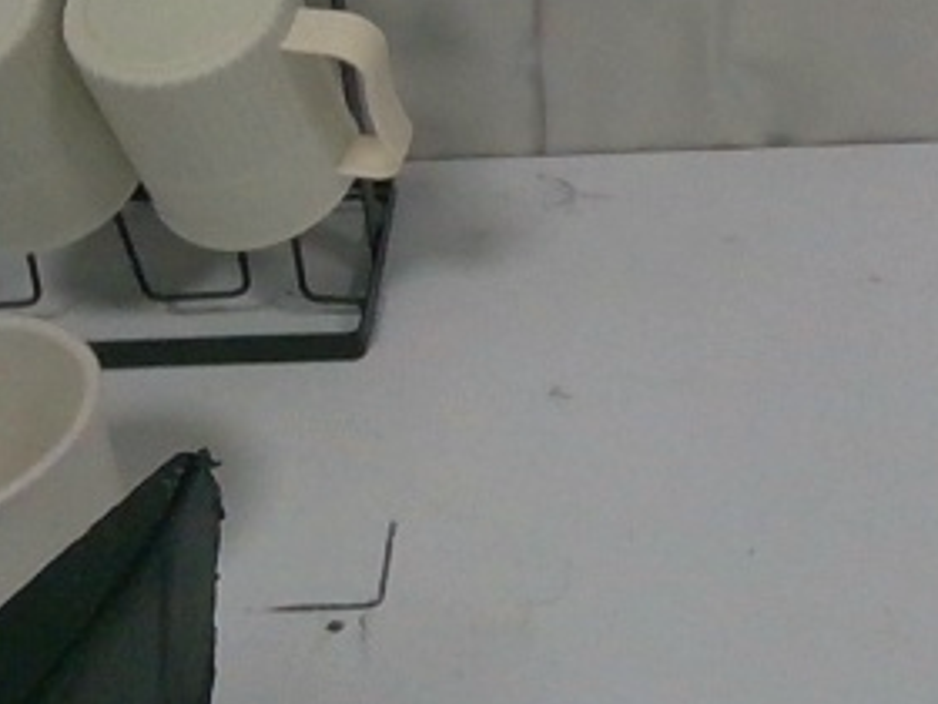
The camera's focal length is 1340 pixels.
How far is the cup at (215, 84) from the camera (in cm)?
44.7
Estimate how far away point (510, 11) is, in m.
0.60
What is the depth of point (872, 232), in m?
0.60
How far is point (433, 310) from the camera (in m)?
0.56
